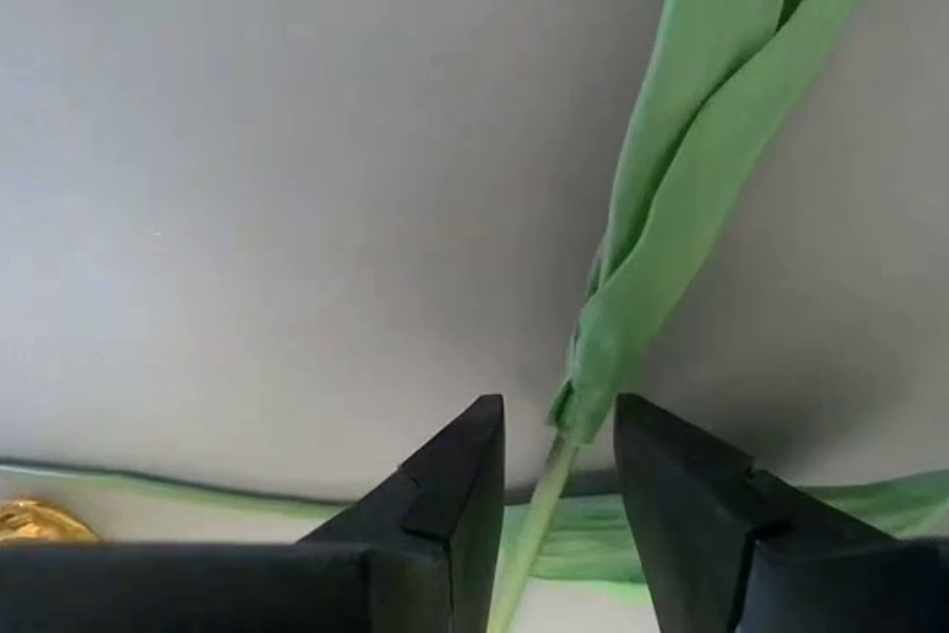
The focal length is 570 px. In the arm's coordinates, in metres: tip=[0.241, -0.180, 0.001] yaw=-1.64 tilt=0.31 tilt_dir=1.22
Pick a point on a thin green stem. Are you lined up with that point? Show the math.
Thin green stem: at (532, 526)
Where the gripper would land: (574, 415)
Gap right in the picture ≈ -0.008 m
Gap up in the picture ≈ -0.029 m
Picture right, in the arm's axes = (cos(yaw), sin(yaw)) = (cos(-1.64), sin(-1.64)) = (-0.069, -0.998)
Picture up, in the arm's axes = (-sin(yaw), cos(yaw)) = (0.998, -0.069)
Move = gap right · picture right + gap up · picture up = -0.008 · (-0.069, -0.998) + (-0.029) · (0.998, -0.069) = (-0.028, 0.010) m
Target = tip + move = (0.241, -0.180) + (-0.028, 0.010) = (0.213, -0.170) m
Length of the move = √((-0.028)² + 0.010²) = 0.030 m
Lined up (within 0.02 m)? 0.030 ≥ 0.02, so no
